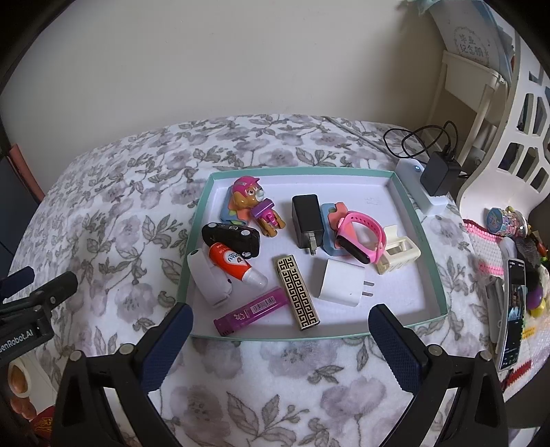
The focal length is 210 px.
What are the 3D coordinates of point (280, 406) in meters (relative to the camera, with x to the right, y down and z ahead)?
(0.002, 0.160, 0.161)

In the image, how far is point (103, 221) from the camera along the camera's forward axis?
306mm

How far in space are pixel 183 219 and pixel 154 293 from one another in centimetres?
11.8

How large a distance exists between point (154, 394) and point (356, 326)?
9.41 inches

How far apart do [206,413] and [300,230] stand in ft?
0.733

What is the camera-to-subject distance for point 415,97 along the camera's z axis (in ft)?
1.294

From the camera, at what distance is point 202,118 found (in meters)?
0.506

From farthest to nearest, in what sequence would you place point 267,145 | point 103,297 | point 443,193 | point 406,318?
1. point 267,145
2. point 443,193
3. point 103,297
4. point 406,318

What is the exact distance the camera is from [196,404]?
6.29 inches

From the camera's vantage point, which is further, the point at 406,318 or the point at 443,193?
the point at 443,193

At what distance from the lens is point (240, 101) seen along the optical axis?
47.1 cm

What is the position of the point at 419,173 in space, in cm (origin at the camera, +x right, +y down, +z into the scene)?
(24.2, -11.8, 29.3)

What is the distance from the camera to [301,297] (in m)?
0.206

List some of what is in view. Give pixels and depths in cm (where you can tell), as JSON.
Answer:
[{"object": "flowered bedspread", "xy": [130, 233], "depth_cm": 28.5}, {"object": "purple stick", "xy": [250, 312], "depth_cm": 20.5}, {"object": "white shelf", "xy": [515, 113]}, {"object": "pink watch", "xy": [360, 237]}, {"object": "black charger", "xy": [306, 220], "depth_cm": 22.9}, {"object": "gold-patterned bar", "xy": [297, 291], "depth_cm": 21.0}]

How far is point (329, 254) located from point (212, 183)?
0.656 ft

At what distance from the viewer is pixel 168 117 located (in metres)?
0.495

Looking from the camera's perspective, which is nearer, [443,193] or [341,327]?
[341,327]

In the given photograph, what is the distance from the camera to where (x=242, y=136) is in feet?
1.351
